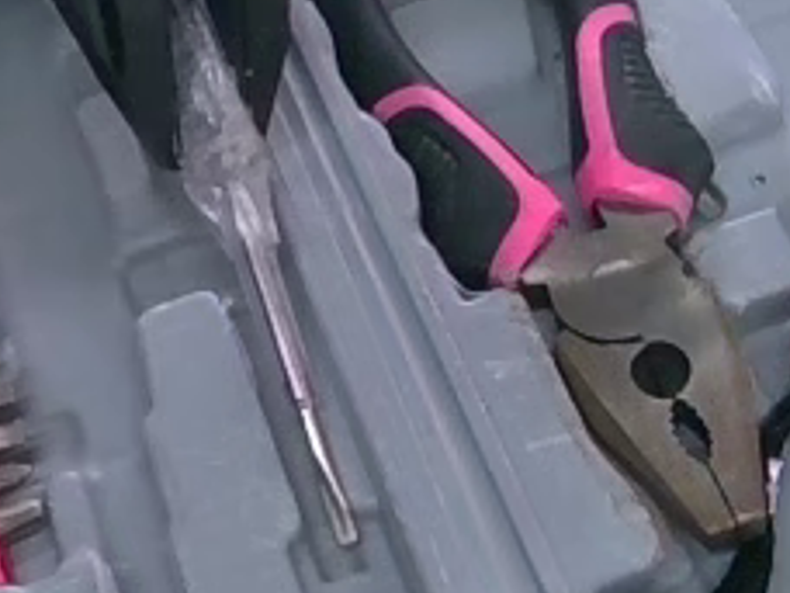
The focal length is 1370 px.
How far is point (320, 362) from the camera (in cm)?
22.5
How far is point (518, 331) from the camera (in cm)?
22.3
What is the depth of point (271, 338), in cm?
22.8
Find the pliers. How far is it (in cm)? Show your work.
Location: (656, 376)
Endpoints: (438, 250), (693, 133)
Size in pixels = √((693 - 438)² + (250 - 133)²) = 281 px
Actual size ≈ 4.7 cm
Distance from the camera = focal length · actual size / size in pixels = 1370 · 4.7 / 281 = 22.9 cm
